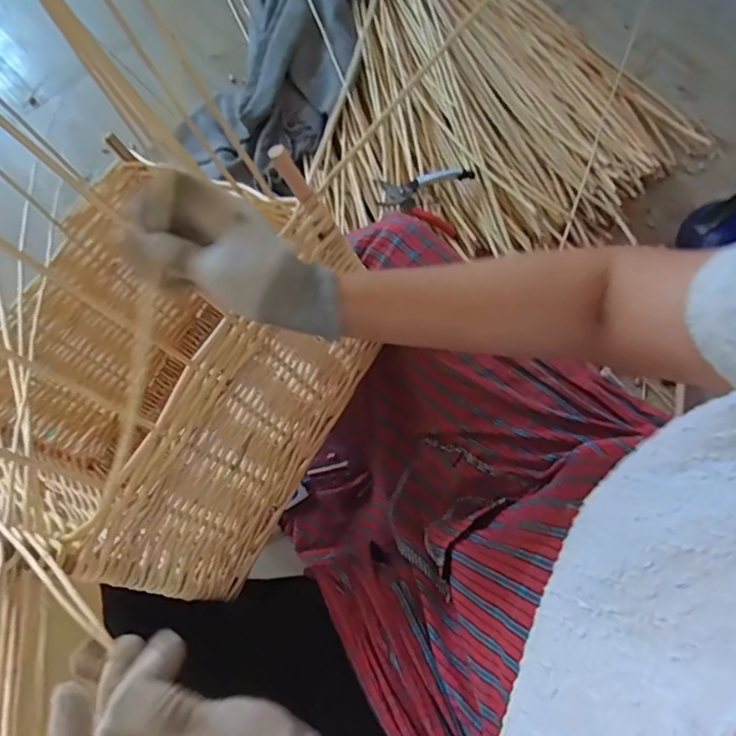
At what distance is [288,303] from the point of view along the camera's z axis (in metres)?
0.367

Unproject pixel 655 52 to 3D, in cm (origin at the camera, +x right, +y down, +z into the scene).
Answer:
(60.7, -66.8, 109.8)

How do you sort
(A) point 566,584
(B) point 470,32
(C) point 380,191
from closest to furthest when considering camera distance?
(A) point 566,584
(C) point 380,191
(B) point 470,32

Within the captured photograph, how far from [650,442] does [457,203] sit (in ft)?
2.599

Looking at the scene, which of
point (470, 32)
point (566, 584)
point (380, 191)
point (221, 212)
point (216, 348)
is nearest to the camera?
point (566, 584)

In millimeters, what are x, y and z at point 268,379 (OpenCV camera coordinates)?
(-101, 11, 526)

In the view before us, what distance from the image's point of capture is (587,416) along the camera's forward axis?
0.532 meters

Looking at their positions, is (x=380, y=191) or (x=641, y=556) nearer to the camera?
(x=641, y=556)

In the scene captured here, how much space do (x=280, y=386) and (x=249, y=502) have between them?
125 millimetres

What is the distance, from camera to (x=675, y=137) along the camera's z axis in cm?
103.5

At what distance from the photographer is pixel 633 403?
1.823 feet

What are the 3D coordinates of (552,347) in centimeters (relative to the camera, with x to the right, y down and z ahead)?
(13.3, -1.5, 37.4)

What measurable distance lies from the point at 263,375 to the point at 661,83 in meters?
1.109

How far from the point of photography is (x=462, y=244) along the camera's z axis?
3.110 ft

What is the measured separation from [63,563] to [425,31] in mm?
1095

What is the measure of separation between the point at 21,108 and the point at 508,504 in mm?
1240

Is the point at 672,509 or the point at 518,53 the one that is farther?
the point at 518,53

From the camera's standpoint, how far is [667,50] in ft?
3.685

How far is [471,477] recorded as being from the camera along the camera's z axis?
543 millimetres

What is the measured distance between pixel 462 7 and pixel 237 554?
1.124m

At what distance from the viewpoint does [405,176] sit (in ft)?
3.235

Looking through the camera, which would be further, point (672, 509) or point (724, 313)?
point (724, 313)

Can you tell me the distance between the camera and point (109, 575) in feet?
1.434
